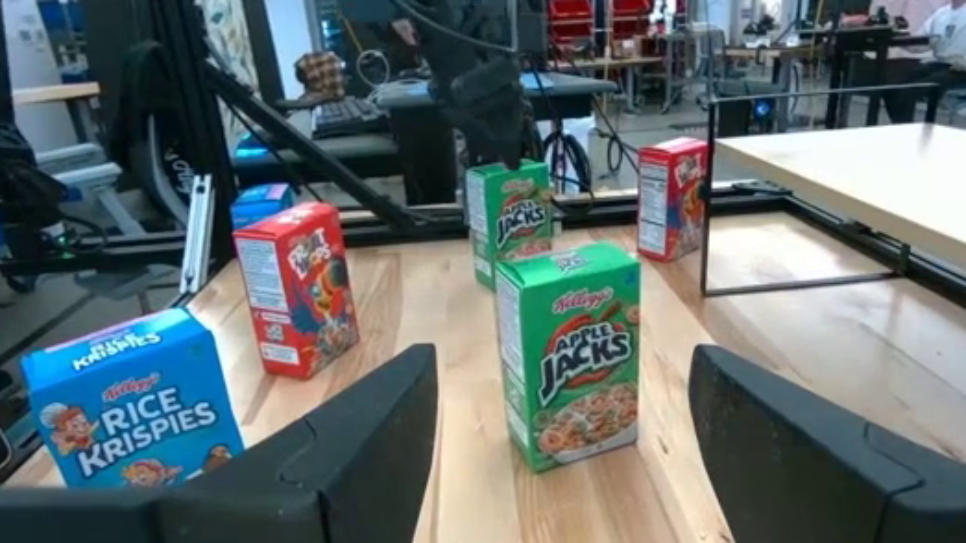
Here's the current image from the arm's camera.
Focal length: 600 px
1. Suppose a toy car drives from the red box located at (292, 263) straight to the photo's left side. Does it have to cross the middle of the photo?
no
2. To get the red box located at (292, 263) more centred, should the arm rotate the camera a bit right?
no
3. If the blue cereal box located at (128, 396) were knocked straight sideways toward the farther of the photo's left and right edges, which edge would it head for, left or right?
right
